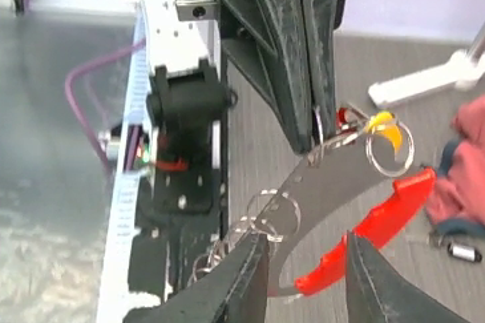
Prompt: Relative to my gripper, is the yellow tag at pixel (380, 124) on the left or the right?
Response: right

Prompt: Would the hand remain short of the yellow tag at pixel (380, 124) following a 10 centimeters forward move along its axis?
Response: no

